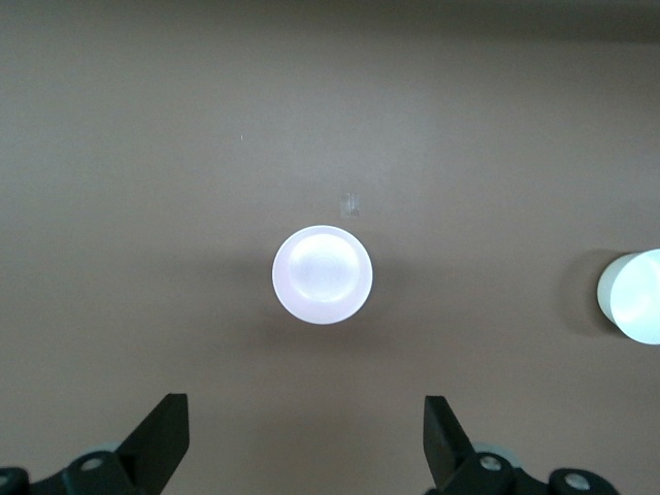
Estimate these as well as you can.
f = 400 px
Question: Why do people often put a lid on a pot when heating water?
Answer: A lid keeps the heat in so the water boils faster.

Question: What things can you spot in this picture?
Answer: Pale round dishes, black gripper fingers, a plain surface

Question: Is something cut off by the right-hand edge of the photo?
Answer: Yes, a pale rounded object is cut off there.

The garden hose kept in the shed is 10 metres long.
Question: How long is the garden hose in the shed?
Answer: 10 metres

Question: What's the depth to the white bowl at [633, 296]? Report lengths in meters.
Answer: 0.516 m

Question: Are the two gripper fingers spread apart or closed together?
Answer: Spread apart

